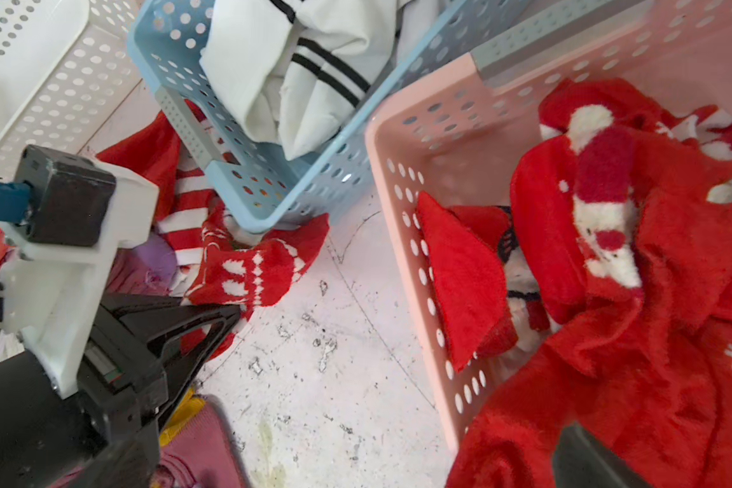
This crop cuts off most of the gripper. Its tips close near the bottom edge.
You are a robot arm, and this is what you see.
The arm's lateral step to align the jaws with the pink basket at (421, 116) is four centimetres to the right.
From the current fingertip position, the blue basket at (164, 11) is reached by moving fourteen centimetres to the left, seven centimetres up and thirty centimetres forward.
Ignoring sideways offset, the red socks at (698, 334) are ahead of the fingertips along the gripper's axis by eight centimetres.
